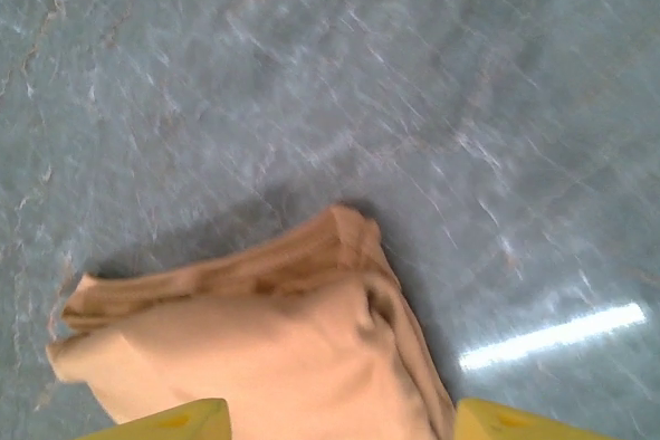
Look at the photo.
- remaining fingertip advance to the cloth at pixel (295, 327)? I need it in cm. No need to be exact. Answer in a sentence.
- It's 7cm.
